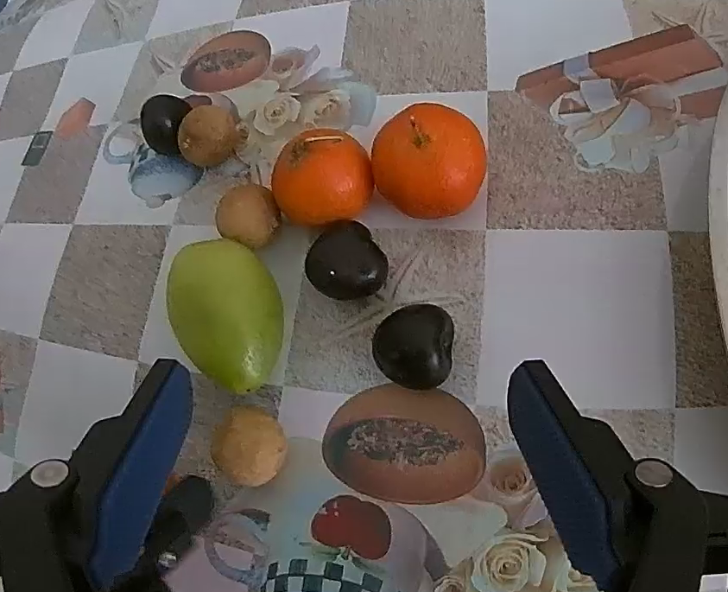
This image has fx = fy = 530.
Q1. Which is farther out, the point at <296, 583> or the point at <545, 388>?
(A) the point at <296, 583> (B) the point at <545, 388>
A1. A

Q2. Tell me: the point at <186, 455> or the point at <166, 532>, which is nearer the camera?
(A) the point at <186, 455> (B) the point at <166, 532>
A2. B

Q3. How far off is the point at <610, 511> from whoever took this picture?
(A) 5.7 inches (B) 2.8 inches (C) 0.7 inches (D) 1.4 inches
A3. B

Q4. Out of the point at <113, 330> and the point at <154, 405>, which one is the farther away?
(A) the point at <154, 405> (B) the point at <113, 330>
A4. B

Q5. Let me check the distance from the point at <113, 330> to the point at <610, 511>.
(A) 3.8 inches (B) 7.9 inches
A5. B

